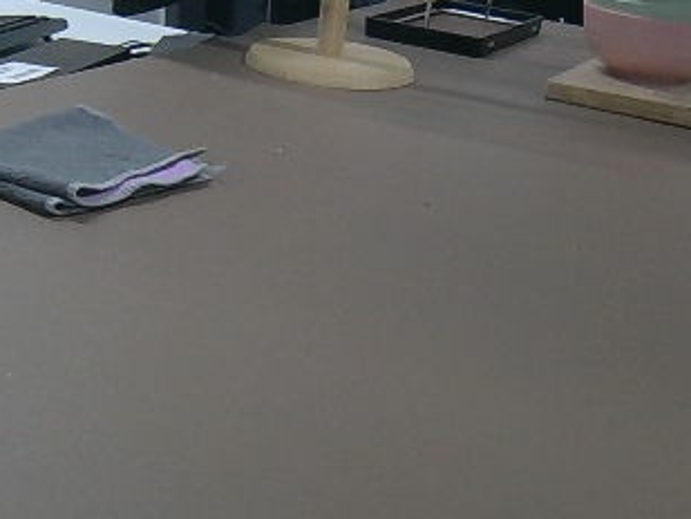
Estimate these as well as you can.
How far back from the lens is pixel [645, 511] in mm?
Depth: 341 millimetres.

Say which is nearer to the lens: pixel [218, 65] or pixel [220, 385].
pixel [220, 385]

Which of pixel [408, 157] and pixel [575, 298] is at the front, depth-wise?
It looks like pixel [575, 298] is nearer.

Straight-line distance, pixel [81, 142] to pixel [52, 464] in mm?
About 330 millimetres.

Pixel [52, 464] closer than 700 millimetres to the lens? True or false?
True.

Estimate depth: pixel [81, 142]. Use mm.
Around 626 millimetres.

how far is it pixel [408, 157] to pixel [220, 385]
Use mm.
roughly 349 millimetres

